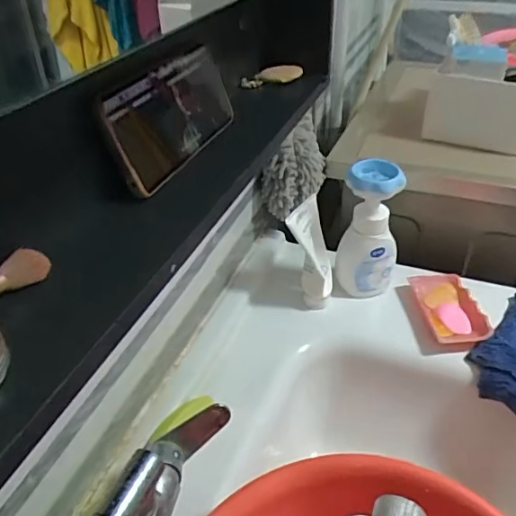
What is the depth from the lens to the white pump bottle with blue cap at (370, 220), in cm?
66.6
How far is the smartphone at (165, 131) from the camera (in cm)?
40.6
